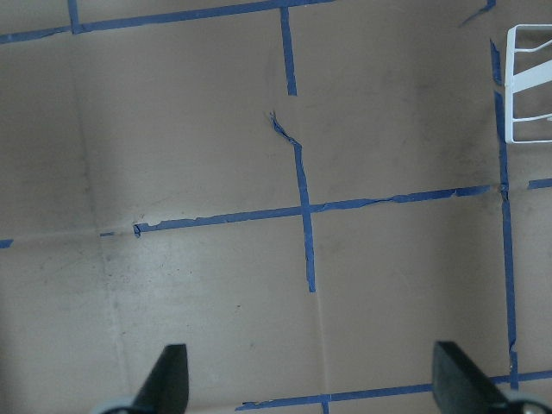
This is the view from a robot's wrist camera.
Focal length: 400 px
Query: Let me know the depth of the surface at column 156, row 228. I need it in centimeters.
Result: 47.8
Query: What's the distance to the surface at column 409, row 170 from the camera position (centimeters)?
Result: 47.1
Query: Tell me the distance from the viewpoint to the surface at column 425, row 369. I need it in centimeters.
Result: 49.4
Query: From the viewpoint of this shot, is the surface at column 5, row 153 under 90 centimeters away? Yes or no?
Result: Yes
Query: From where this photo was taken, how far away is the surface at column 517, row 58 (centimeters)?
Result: 45.7
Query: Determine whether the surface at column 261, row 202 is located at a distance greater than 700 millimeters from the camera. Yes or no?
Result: No
